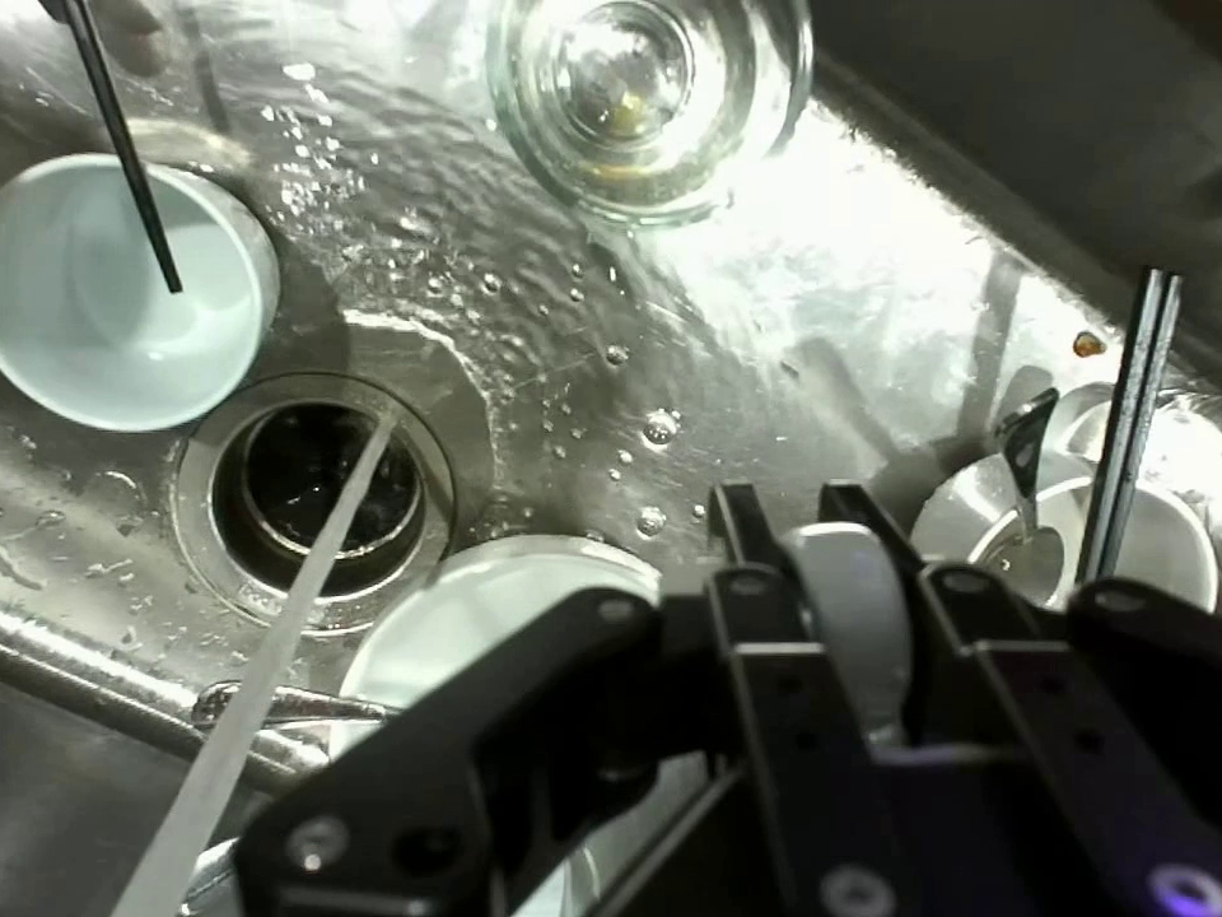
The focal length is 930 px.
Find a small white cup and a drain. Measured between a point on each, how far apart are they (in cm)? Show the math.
Small white cup: at (120, 352), depth ≈ 34.9 cm
Drain: at (273, 450), depth ≈ 39.7 cm
Offset in the image plane ≈ 5.3 cm
Depth offset = 39.7 - 34.9 = 4.8 cm
Straight-line distance = √(offset in the image plane² + depth offset²) = √(5.3² + 4.8²) = 7.2 cm
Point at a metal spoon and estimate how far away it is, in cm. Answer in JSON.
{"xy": [1025, 558], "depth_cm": 38.9}
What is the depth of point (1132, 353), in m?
0.33
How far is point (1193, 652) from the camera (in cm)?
11.0
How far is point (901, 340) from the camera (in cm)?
40.2
